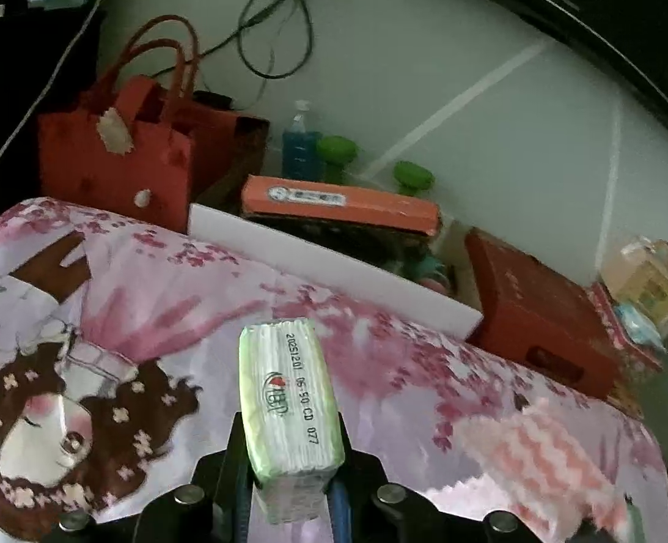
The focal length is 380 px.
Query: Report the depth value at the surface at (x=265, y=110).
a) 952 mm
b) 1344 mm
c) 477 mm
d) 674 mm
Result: d
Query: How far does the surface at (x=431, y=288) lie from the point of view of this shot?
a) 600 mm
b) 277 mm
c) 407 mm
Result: a
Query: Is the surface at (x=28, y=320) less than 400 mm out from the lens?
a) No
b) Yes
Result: b
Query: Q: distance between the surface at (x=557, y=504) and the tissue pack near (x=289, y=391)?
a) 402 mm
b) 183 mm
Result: a
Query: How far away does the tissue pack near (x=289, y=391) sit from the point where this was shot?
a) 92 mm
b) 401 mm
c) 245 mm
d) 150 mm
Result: a
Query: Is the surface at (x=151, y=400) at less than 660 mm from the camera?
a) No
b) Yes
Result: b
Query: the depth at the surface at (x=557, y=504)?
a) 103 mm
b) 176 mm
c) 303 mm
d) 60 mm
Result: c
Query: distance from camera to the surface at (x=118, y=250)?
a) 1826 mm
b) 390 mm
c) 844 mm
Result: b
